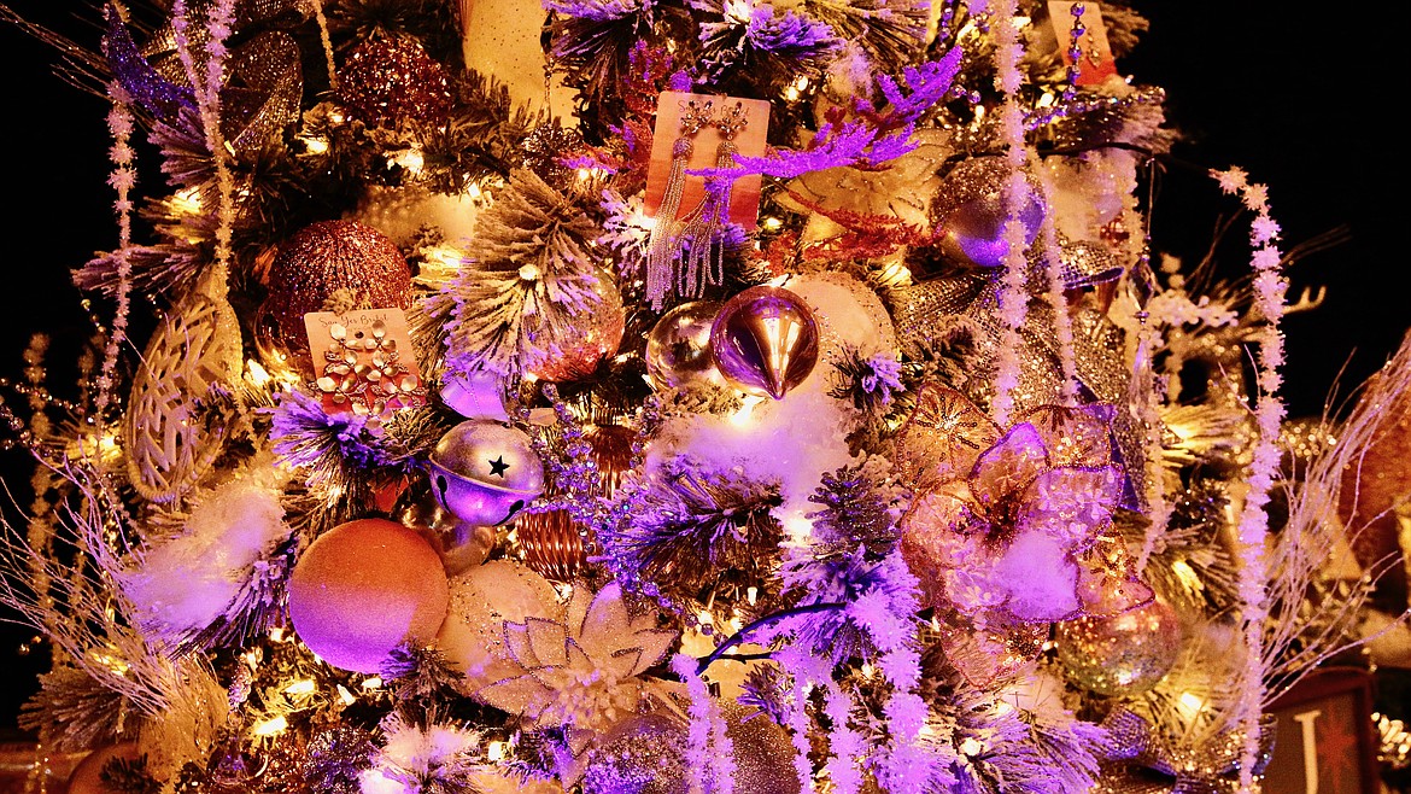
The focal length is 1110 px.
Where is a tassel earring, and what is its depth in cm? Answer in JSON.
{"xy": [672, 204], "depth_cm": 54.8}
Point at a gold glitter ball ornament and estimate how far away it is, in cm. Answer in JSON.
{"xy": [665, 755], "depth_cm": 50.3}
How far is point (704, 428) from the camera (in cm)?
54.3
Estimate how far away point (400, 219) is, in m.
0.653
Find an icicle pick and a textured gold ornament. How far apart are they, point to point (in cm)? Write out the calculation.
Icicle pick: at (1262, 456), depth ≈ 64.5 cm
Textured gold ornament: at (182, 398), depth ≈ 64.1 cm
Difference in the image plane ≈ 62.8 cm
Depth difference = 64.5 - 64.1 = 0.4 cm
Straight-line distance = √(difference in the image plane² + depth difference²) = √(62.8² + 0.4²) = 62.8 cm
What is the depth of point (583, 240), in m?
0.539
